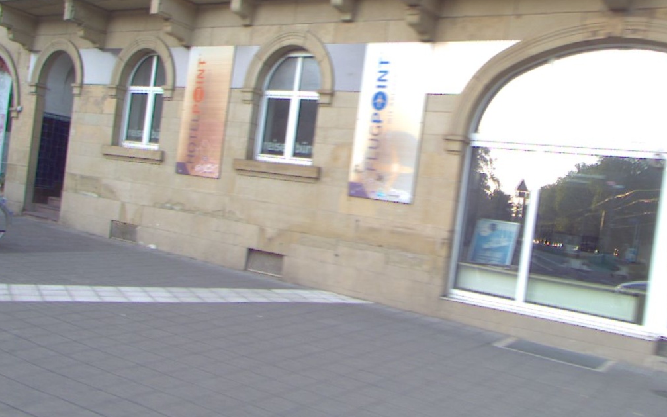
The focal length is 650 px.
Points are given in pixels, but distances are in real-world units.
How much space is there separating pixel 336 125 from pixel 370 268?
2.20 m

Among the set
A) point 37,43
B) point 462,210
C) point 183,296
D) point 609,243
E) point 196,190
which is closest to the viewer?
point 183,296

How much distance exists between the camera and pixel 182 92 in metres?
12.2

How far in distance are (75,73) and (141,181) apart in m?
4.48

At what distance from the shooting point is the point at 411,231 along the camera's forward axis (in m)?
9.13

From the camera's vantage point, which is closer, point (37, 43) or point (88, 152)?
point (88, 152)

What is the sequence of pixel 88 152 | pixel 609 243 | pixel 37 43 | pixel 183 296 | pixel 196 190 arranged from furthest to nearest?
1. pixel 37 43
2. pixel 88 152
3. pixel 609 243
4. pixel 196 190
5. pixel 183 296

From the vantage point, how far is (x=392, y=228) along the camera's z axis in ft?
30.6

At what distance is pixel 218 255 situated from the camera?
11.3 meters

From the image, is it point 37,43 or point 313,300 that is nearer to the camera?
point 313,300

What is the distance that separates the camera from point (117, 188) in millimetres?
13001

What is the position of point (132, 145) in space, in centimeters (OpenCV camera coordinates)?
(-394, -119, 1324)

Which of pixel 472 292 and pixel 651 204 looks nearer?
pixel 472 292

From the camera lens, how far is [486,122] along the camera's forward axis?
8.83m

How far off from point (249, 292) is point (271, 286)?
602mm

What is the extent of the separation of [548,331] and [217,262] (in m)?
5.78

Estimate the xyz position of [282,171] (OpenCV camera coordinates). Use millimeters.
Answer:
(-794, -565, 10496)

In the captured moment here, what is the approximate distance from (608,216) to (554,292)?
538 cm

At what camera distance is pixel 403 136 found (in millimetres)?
9302

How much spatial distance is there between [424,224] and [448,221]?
1.24ft

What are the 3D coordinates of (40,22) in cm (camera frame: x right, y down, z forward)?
(-643, -394, 1503)

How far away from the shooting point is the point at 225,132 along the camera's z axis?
37.4 ft

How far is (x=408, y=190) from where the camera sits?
30.2 ft
